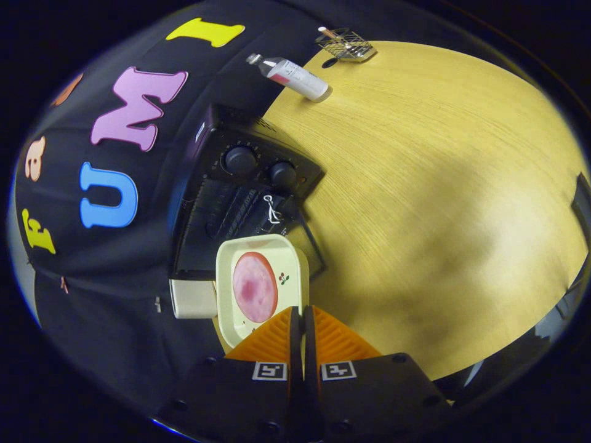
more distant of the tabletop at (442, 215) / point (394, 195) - Point (394, 195).
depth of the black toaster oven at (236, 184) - 26 centimeters.
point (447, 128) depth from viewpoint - 17 centimeters.
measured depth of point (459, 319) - 14 centimeters.
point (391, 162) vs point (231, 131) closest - Point (231, 131).
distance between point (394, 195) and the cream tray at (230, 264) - 22 centimeters.
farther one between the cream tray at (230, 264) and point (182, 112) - Point (182, 112).
